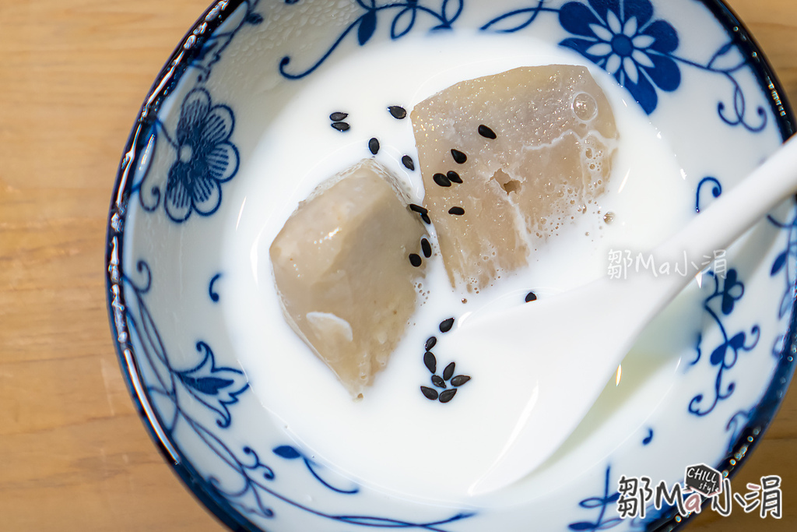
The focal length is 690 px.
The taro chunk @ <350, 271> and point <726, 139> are 6.7 centimetres apart.
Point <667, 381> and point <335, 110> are 7.5 centimetres apart.
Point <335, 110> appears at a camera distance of 12.3 centimetres.
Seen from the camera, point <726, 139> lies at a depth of 11.6 centimetres.
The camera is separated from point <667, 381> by 12.0 centimetres.
